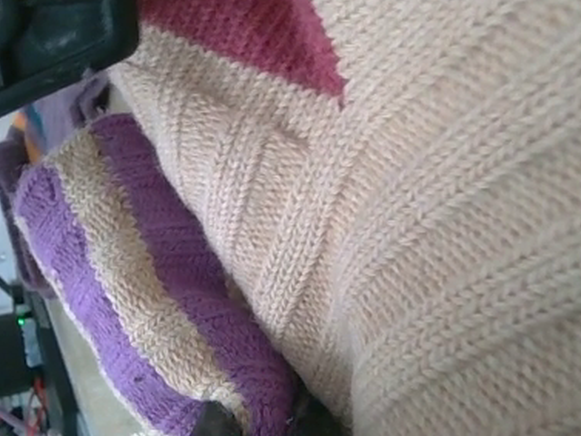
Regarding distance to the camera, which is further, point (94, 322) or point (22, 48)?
point (94, 322)

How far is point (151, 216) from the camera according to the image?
3.98 inches

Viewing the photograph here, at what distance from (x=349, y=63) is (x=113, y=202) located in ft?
0.165

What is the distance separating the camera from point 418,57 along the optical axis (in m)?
0.062

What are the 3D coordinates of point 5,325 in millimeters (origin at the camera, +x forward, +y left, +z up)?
(442, 214, -81)

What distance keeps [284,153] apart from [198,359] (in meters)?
0.033

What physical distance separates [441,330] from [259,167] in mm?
33

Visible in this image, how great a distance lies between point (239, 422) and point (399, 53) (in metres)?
0.051

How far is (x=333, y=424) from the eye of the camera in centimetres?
8.0

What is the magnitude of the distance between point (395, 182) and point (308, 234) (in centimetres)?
1.8

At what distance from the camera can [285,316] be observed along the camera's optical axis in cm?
8.6

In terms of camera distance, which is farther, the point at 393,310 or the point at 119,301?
the point at 119,301

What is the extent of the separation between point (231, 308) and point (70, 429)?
1.108 ft

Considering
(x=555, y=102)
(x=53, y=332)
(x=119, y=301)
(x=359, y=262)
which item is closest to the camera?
(x=555, y=102)

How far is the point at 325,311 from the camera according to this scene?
0.274 feet

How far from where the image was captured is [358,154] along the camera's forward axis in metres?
0.071

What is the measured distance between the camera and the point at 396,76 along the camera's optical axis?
0.211 feet

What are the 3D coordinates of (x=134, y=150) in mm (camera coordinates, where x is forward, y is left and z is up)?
(106, 28, 12)

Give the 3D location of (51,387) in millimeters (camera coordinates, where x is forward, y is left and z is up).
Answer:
(395, 159, -113)

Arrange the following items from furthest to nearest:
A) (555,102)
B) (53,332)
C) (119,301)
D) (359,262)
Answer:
(53,332) > (119,301) > (359,262) > (555,102)

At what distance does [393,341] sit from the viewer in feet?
0.218

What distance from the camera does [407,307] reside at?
0.065m
